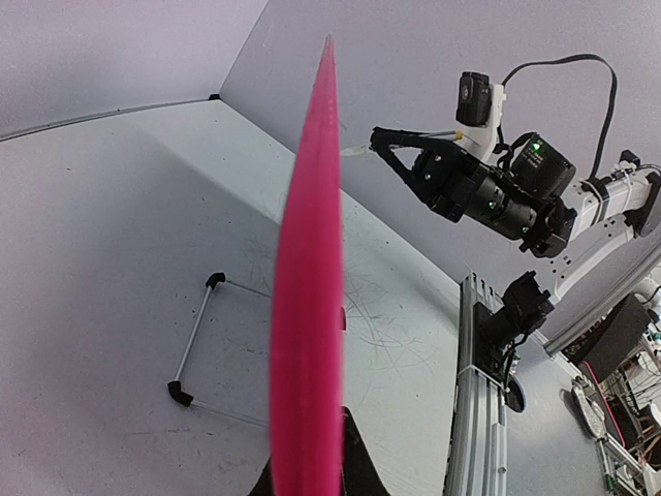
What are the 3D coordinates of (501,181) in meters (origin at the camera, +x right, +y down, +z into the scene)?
(0.192, -0.064, 0.338)

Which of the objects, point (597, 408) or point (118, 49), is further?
point (597, 408)

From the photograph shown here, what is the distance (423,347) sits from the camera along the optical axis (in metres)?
0.505

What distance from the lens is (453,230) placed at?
0.740 metres

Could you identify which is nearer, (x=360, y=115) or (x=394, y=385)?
(x=394, y=385)

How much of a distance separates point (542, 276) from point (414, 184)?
14.03 inches

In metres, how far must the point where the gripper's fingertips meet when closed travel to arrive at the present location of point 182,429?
0.219

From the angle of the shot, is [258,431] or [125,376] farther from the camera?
[258,431]

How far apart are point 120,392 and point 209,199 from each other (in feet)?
1.011

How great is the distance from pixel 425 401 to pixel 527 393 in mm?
313

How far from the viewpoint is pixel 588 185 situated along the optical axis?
0.376 meters

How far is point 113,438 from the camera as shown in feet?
0.685

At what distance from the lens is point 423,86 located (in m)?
0.644

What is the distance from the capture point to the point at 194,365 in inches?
11.79

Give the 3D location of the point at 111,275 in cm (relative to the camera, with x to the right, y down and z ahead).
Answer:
(-21.3, 3.4, 31.2)

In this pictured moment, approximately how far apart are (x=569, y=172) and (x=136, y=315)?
47.3 centimetres

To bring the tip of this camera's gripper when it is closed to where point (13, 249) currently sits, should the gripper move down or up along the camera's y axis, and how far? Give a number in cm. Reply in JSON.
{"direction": "up", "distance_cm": 4.4}

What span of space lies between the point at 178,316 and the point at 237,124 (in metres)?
0.510

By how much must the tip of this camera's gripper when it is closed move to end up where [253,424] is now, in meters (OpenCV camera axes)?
(-0.062, 0.114, 0.194)

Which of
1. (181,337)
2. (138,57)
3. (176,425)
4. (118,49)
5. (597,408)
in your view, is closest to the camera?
(176,425)

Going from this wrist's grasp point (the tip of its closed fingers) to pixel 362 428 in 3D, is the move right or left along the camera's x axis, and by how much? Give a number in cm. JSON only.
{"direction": "right", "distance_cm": 4.3}

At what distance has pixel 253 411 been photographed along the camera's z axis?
29.8 centimetres

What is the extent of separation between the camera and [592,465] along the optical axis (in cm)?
50.0

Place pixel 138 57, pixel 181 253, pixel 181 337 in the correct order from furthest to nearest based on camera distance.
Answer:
pixel 138 57 > pixel 181 253 > pixel 181 337

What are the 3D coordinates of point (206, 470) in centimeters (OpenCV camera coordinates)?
(-9.3, 18.4, 23.2)

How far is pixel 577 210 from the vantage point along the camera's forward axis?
36.0 cm

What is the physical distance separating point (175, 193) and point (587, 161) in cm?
77.2
